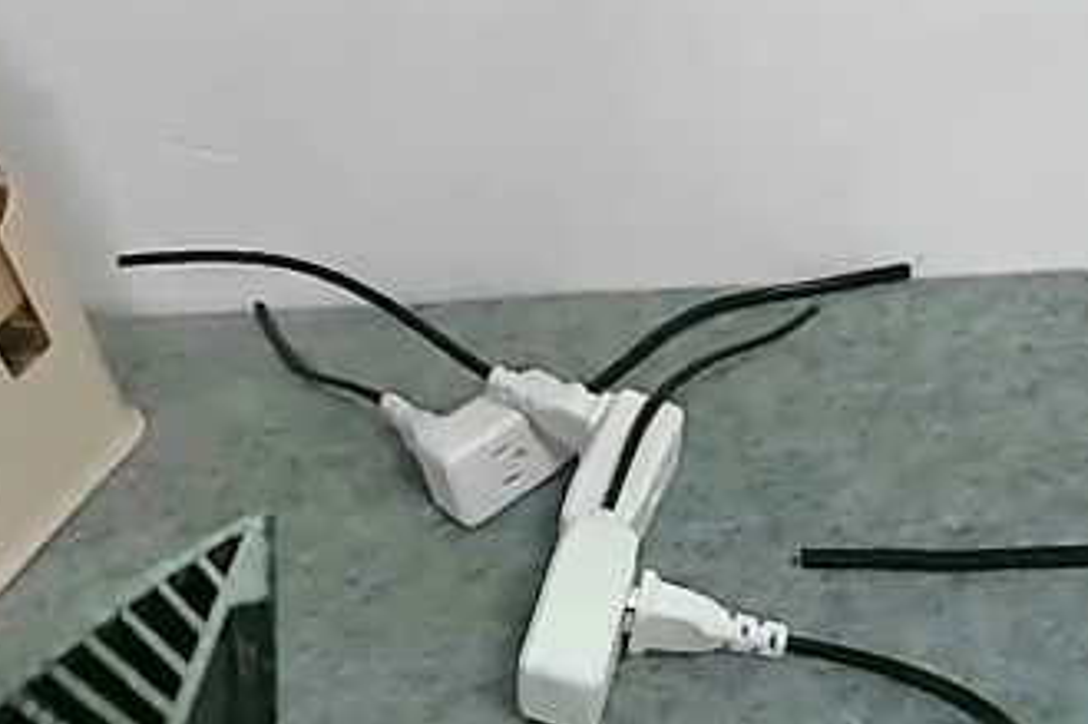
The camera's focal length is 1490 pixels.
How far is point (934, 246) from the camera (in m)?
0.485
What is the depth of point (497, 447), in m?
0.447
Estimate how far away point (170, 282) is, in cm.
62.0
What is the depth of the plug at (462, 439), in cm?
45.1
